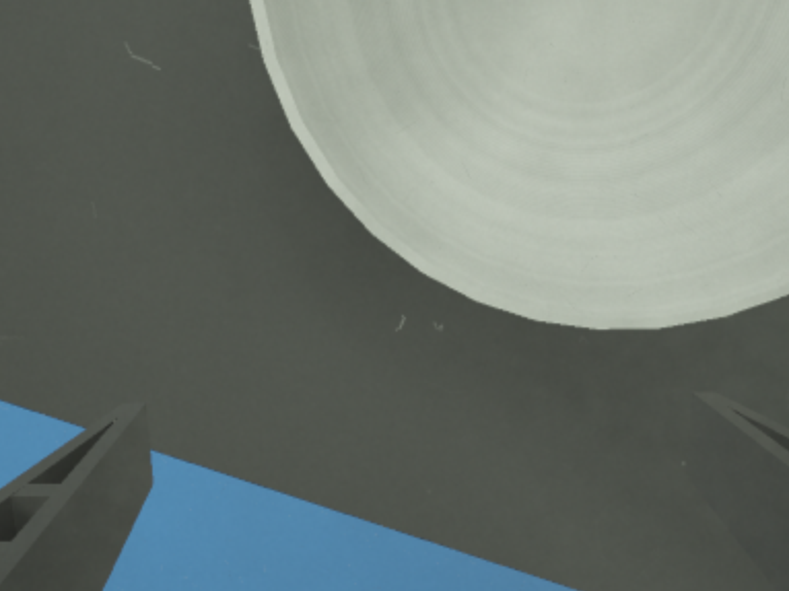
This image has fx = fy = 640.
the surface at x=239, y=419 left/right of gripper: left
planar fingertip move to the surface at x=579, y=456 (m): right by 0.069 and down by 0.066
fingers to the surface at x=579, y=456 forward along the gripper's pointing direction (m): 0.101
